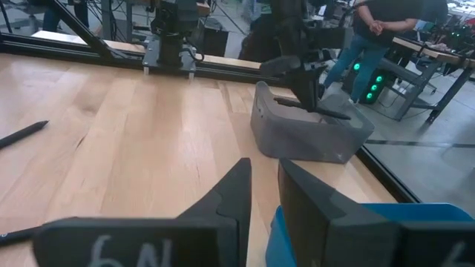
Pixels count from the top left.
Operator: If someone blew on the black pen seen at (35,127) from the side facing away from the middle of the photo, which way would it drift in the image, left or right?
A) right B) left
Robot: A
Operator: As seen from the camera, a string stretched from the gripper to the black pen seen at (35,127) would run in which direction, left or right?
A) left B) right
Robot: A
